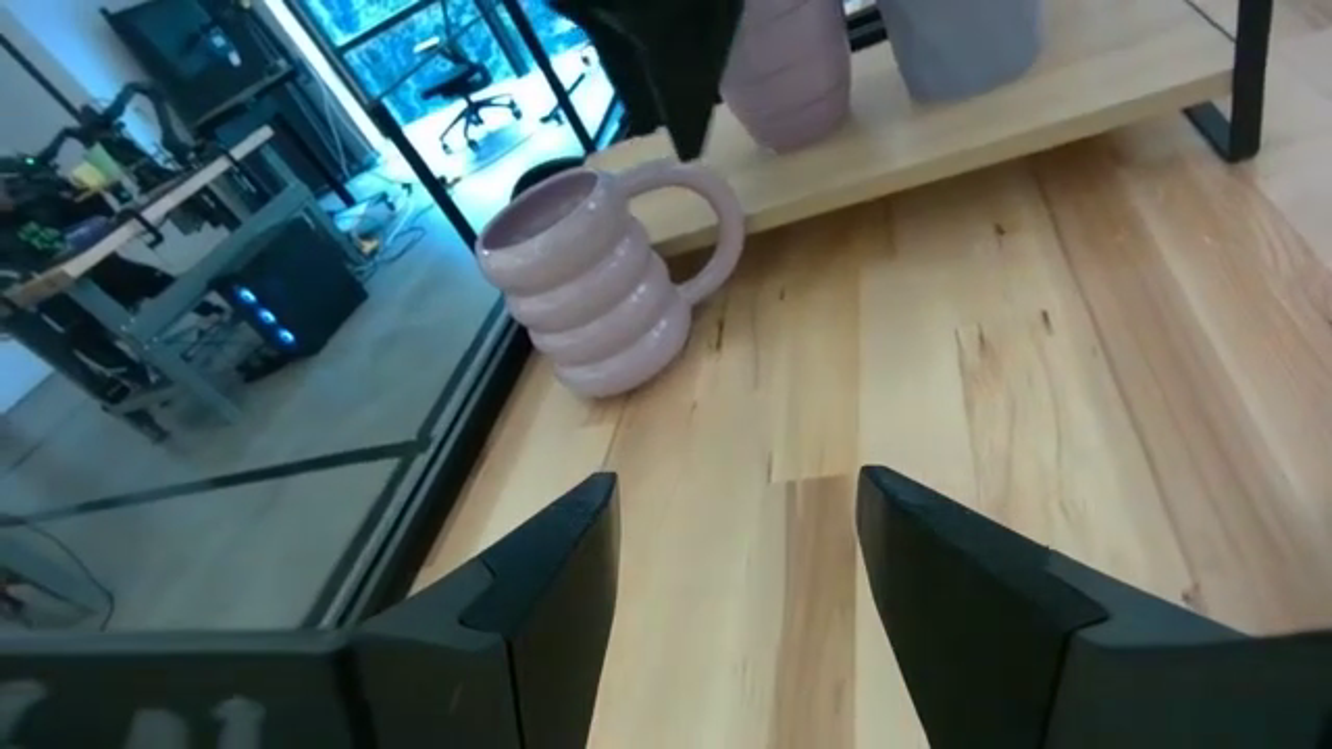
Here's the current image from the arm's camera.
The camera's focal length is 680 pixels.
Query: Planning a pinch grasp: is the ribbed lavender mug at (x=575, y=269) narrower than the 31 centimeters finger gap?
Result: Yes.
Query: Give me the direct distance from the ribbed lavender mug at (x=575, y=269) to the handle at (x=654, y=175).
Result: About 6.8 centimeters.
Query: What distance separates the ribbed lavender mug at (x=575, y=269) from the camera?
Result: About 32.9 centimeters.
